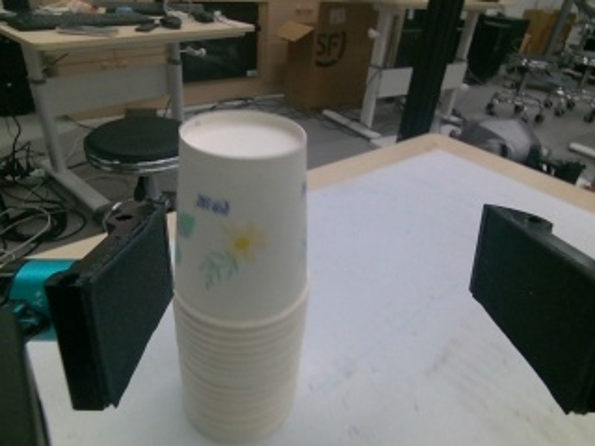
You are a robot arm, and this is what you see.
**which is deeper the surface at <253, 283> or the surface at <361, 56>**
the surface at <361, 56>

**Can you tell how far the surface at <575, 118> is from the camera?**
about 3.08m

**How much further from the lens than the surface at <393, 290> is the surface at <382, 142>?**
about 1.92m

